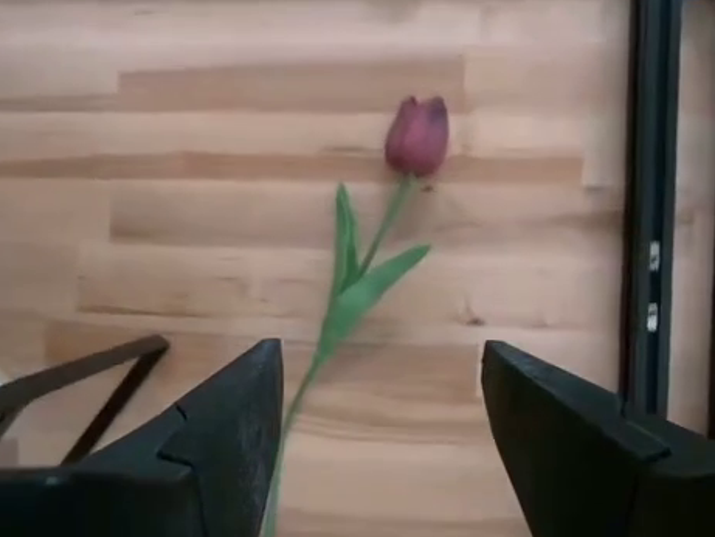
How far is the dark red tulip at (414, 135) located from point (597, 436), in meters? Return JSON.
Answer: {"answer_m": 0.245}
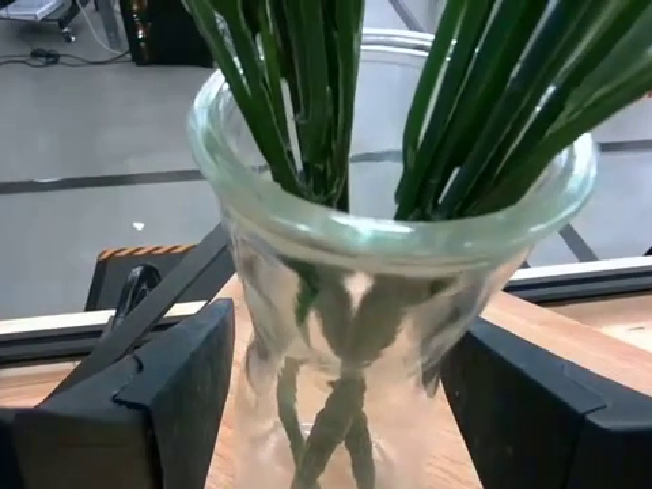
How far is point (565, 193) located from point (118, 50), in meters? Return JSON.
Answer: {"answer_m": 2.957}
